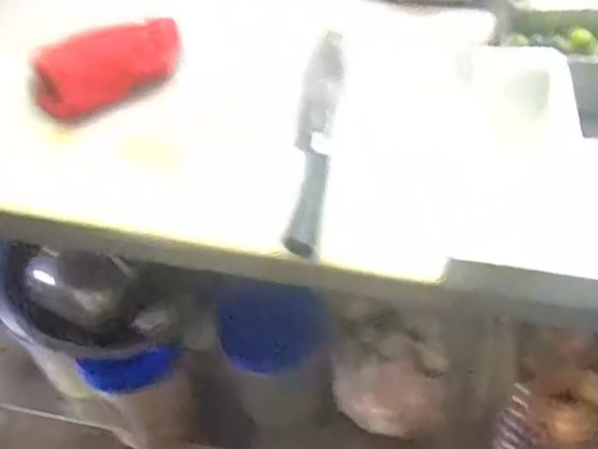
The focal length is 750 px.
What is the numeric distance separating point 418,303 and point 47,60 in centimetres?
62.2

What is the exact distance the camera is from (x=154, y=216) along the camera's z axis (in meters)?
0.680

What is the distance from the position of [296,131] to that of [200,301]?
1.557 feet

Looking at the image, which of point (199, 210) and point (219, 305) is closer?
point (199, 210)

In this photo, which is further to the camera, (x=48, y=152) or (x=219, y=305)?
(x=219, y=305)

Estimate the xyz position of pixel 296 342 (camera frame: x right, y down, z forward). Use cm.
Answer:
(-0.4, 18.2, 114.8)

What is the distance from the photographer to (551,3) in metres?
0.809

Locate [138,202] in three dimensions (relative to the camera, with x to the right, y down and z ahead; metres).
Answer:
(-0.144, -0.020, 0.680)

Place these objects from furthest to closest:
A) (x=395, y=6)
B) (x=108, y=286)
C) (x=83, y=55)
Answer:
(x=108, y=286) > (x=395, y=6) > (x=83, y=55)

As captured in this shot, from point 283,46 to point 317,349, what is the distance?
521 millimetres

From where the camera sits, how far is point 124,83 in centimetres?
74.3

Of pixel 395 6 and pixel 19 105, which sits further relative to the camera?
pixel 395 6

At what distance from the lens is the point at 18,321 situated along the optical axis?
1.045 meters

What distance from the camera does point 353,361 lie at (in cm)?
113.0

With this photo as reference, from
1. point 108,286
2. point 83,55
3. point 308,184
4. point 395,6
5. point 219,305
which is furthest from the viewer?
point 219,305

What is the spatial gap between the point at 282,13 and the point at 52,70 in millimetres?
249

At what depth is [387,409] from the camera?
112.1 cm

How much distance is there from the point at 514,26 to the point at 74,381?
0.822 meters

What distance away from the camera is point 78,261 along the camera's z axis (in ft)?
3.232

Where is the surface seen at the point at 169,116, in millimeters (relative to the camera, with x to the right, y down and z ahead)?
(-123, -103, 716)

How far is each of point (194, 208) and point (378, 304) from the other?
502 mm

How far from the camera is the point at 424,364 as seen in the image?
1103mm

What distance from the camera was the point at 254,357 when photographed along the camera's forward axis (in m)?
1.156
